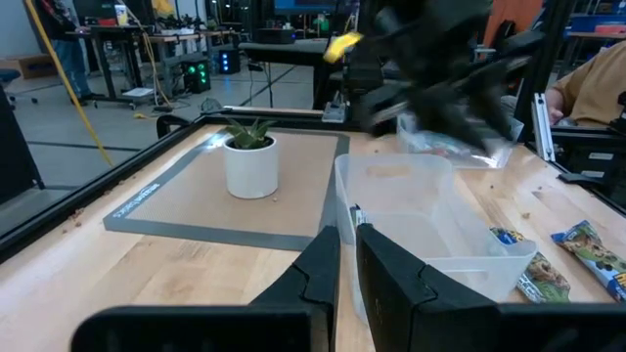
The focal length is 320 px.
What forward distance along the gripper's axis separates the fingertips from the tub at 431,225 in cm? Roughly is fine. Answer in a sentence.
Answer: To be level with the tub at 431,225, the gripper must still advance 26 cm.
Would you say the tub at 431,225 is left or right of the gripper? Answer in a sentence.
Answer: With the gripper as reference, the tub at 431,225 sits to the right.
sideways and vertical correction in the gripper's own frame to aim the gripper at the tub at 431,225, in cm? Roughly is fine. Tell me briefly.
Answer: It's 14 cm to the right and 14 cm down.
